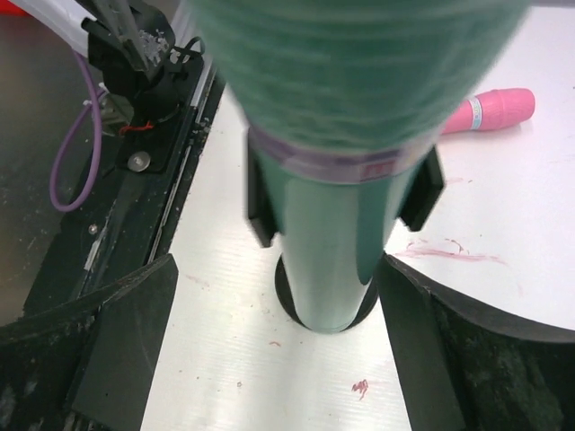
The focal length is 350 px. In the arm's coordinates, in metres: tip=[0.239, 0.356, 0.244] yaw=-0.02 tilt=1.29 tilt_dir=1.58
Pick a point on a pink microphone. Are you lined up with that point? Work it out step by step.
Pink microphone: pixel (496, 109)
Spot straight below the gripper: (302, 328)
Offset right in the picture ≈ 0.226 m
Offset up in the picture ≈ 0.227 m
Picture right, in the arm's axes = (cos(yaw), sin(yaw)) = (cos(-0.02), sin(-0.02)) = (1.000, -0.020)
Picture up, in the arm's axes = (-sin(yaw), cos(yaw)) = (0.020, 1.000)
Move = offset right * picture right + offset up * picture up = 0.226 * (1.000, -0.020) + 0.227 * (0.020, 1.000) = (0.231, 0.222) m
Target = tip + move = (0.239, 0.356) + (0.231, 0.222) = (0.470, 0.578) m
Distance to move = sqrt(0.231^2 + 0.222^2) = 0.320 m
Lined up (within 0.02 m)? 0.320 >= 0.02, so no
